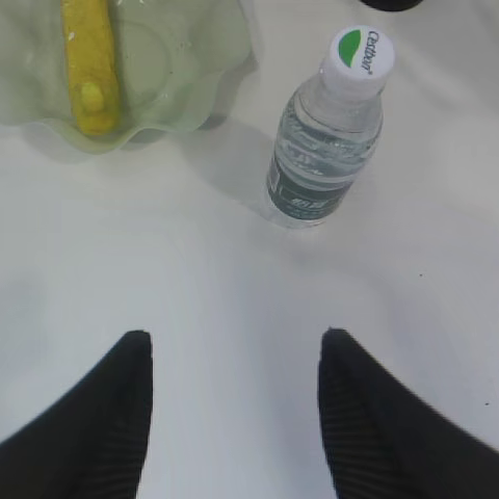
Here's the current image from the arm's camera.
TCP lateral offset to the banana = left by 4.4 inches
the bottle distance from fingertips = 7.4 inches
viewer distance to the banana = 15.6 inches
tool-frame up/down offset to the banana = up by 2.3 inches
